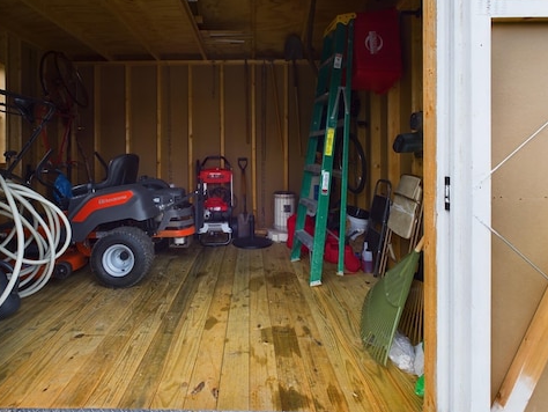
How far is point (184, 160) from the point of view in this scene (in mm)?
4691

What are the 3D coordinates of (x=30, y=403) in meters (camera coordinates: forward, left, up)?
(1.43, 1.02, -0.82)

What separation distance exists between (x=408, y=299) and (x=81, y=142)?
4393 mm

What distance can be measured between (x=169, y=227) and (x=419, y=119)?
2.19 metres

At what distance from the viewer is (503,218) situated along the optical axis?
49.0 inches

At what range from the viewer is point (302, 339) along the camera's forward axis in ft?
6.75

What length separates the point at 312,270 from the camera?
114 inches

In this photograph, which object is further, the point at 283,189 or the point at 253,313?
the point at 283,189

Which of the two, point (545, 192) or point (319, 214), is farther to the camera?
point (319, 214)

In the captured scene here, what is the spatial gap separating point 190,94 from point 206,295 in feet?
9.81

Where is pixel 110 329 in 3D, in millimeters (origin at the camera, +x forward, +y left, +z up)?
(2089, 999, -743)

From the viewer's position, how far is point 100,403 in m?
1.46

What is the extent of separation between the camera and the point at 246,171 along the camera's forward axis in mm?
4785

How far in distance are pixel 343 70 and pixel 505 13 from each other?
2.01 metres

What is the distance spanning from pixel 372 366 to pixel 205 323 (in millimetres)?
994

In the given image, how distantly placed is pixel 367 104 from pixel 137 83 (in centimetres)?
305

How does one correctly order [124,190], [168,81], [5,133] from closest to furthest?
[124,190] < [5,133] < [168,81]

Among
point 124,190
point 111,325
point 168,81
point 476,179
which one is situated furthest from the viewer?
point 168,81

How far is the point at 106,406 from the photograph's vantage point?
4.72 ft

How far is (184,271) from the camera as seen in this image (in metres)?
3.20

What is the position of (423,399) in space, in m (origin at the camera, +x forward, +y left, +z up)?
(1.51, -0.59, -0.76)

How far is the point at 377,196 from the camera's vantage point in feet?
10.6

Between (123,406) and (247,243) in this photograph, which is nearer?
(123,406)
